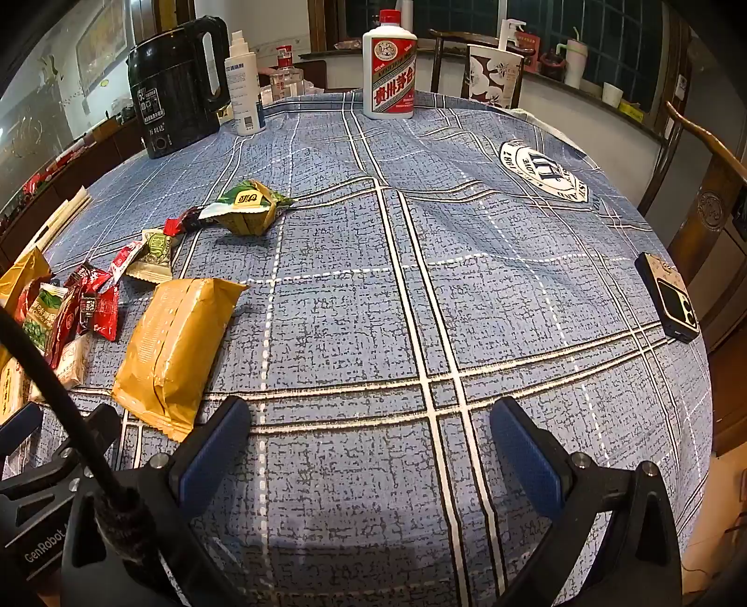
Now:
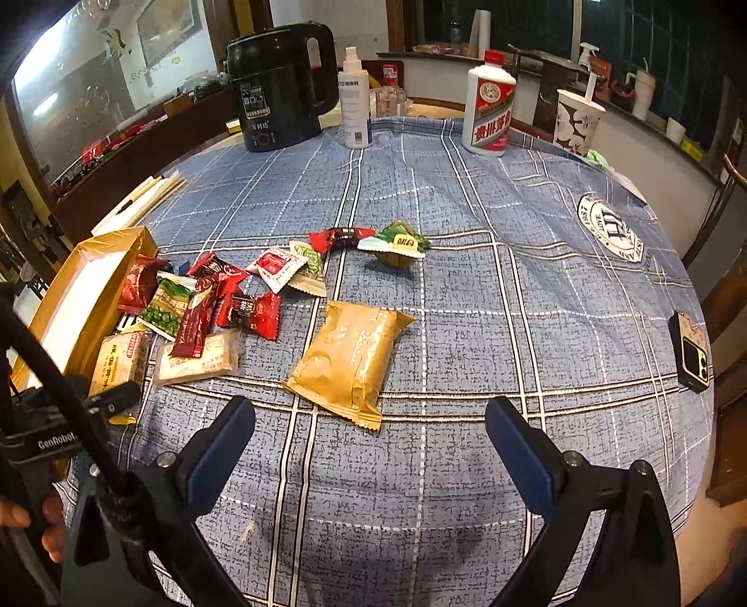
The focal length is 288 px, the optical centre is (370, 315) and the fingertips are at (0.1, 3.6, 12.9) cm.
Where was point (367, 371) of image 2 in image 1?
[170, 362]
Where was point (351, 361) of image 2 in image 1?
[154, 350]
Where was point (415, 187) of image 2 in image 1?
[291, 152]
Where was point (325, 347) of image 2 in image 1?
[136, 337]
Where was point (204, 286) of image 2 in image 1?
[69, 293]
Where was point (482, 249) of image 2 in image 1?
[363, 197]
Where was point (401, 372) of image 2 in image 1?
[235, 364]
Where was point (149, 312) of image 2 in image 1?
[26, 326]
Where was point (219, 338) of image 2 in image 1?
[72, 346]
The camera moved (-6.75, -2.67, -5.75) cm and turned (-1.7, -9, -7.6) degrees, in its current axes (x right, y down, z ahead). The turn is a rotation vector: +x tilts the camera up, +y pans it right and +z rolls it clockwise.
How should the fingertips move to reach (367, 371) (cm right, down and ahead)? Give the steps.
In image 1: (170, 362)
Lens distortion: too large to triangulate
Depth by eye ~ 16.7 cm
Right of the camera = (x - centre x) * depth / focal length = (367 - 370) * 16.7 / 288 = -0.2 cm
Down from the camera = (y - centre y) * depth / focal length = (371 - 315) * 16.7 / 288 = 3.2 cm
From the fingertips = (right, down, depth) - fingertips = (-0.2, 3.2, 16.7) - (0.1, 3.6, 12.9) = (-0.3, -0.4, 3.8) cm
Between the fingers? no
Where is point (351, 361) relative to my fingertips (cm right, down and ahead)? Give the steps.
In image 1: (154, 350)
Lens distortion: too large to triangulate
Depth by eye ~ 17.0 cm
Right of the camera = (x - centre x) * depth / focal length = (351 - 370) * 17.0 / 288 = -1.1 cm
Down from the camera = (y - centre y) * depth / focal length = (361 - 315) * 17.0 / 288 = 2.7 cm
From the fingertips = (right, down, depth) - fingertips = (-1.1, 2.7, 17.0) - (0.1, 3.6, 12.9) = (-1.2, -0.9, 4.1) cm
Between the fingers? no
